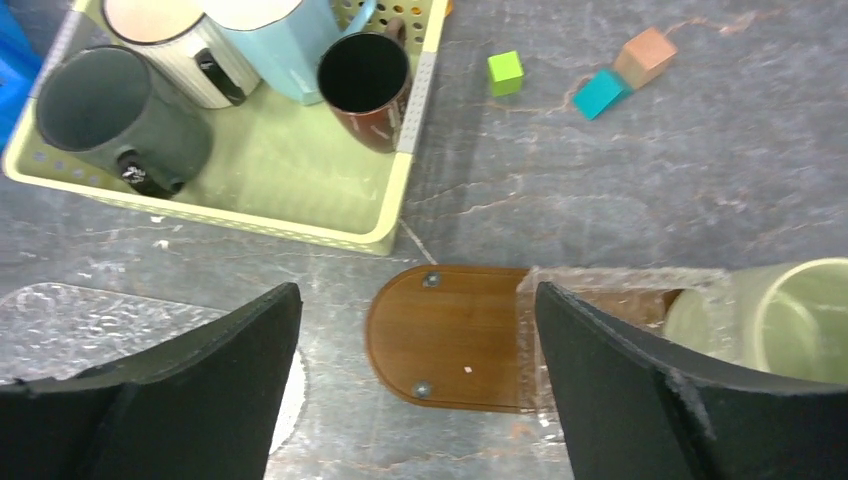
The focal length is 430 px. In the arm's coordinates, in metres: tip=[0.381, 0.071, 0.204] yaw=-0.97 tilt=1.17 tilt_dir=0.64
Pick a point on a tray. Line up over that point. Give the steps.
Tray: at (292, 184)
Going straight down, the gripper lands at: (442, 330)
Error right in the picture ≈ -0.130 m
Error up in the picture ≈ 0.128 m
Picture right, in the arm's axes = (cos(yaw), sin(yaw)) = (cos(-0.97), sin(-0.97)) = (0.565, -0.825)
Picture up, in the arm's axes = (-sin(yaw), cos(yaw)) = (0.825, 0.565)
Move = error right × picture right + error up × picture up = -0.130 × (0.565, -0.825) + 0.128 × (0.825, 0.565) = (0.032, 0.180) m
Goal = tip + move = (0.381, 0.071) + (0.032, 0.180) = (0.413, 0.251) m
Distance to move = √(0.032² + 0.180²) = 0.183 m
Lined up already (within 0.02 m)? 0.183 ≥ 0.02, so no
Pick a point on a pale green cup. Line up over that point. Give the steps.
Pale green cup: at (790, 295)
Going straight down, the gripper lands at: (442, 330)
Error right in the picture ≈ 0.230 m
Error up in the picture ≈ 0.018 m
Picture right, in the arm's axes = (cos(yaw), sin(yaw)) = (cos(-0.97), sin(-0.97)) = (0.565, -0.825)
Picture up, in the arm's axes = (-sin(yaw), cos(yaw)) = (0.825, 0.565)
Move = error right × picture right + error up × picture up = 0.230 × (0.565, -0.825) + 0.018 × (0.825, 0.565) = (0.145, -0.180) m
Goal = tip + move = (0.381, 0.071) + (0.145, -0.180) = (0.526, -0.109) m
Distance to move = √(0.145² + (-0.180)²) = 0.231 m
Lined up already (within 0.02 m)? 0.231 ≥ 0.02, so no
